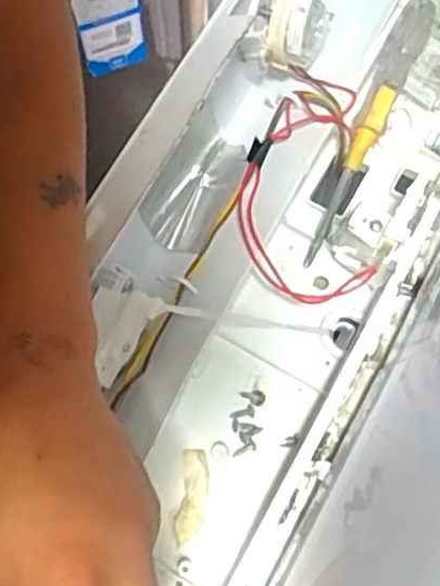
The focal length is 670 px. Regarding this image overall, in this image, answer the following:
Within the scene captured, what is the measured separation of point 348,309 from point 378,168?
10.1 centimetres

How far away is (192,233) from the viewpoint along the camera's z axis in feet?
1.453

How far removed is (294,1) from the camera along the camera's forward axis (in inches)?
16.25

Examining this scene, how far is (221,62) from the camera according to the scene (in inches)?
14.27

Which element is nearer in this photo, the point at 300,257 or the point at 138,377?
the point at 138,377

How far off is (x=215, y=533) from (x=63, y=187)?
0.727 ft

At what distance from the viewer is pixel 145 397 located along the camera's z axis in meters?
0.384

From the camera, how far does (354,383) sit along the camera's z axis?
0.381m

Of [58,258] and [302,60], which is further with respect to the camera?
[302,60]

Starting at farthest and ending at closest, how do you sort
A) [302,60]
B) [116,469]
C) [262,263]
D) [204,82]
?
[302,60] > [262,263] > [204,82] > [116,469]

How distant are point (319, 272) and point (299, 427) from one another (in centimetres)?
9.8

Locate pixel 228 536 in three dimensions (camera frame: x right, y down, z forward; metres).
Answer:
(0.005, 0.137, 0.392)

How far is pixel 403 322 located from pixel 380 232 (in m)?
0.054

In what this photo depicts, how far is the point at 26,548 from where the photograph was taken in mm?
237

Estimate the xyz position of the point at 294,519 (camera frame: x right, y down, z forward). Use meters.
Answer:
(0.040, 0.120, 0.366)

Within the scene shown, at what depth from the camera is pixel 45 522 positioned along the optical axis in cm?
24.0

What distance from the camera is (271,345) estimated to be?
41.9 centimetres

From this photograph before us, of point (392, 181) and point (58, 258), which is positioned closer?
point (58, 258)

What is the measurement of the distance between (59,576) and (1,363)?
80mm

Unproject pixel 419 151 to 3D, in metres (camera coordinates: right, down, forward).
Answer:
(0.135, -0.096, 0.447)

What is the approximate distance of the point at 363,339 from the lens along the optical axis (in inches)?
15.09

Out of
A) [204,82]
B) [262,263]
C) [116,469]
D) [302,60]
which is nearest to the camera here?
[116,469]

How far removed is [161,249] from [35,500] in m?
0.228
